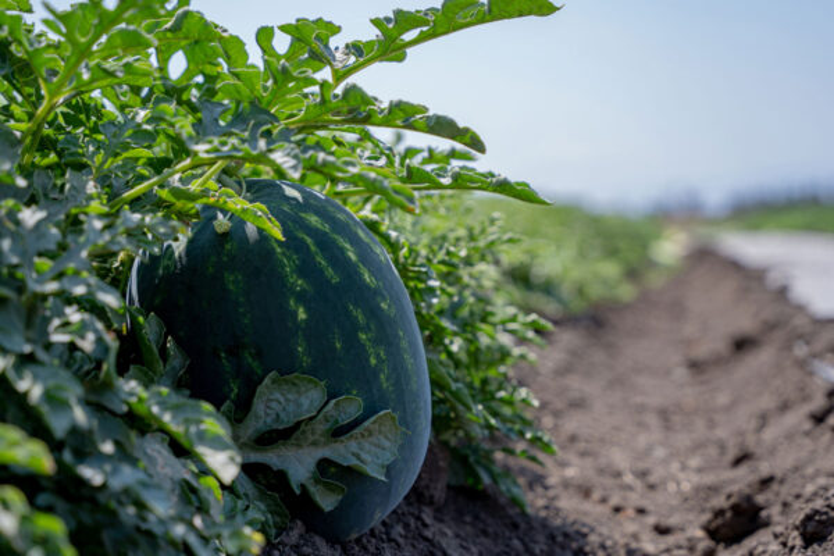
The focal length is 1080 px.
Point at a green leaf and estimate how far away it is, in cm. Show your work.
Position in the image: (382, 116)
Edges: (307, 104), (477, 134)
Size in the image = √((477 - 307)² + (134 - 104)²) = 173 px
Actual size ≈ 13.3 cm
Depth = focal length · actual size / size in the image = 1080 · 13.3 / 173 = 83.0 cm
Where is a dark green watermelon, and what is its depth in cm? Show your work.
Position in the image: (299, 327)
Edges: (205, 213), (419, 469)
Size in the image = √((419 - 205)² + (469 - 213)²) = 334 px
Actual size ≈ 26.6 cm
Depth = focal length · actual size / size in the image = 1080 · 26.6 / 334 = 86.0 cm
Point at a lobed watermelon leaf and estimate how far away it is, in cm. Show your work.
Position in the image: (314, 435)
Edges: (225, 409), (394, 459)
Size in the image = √((394 - 225)² + (459 - 409)²) = 176 px
Actual size ≈ 13.6 cm
Depth = focal length · actual size / size in the image = 1080 · 13.6 / 176 = 83.5 cm
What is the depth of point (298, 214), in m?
0.884
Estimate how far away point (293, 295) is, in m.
0.855
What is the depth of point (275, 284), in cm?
85.4
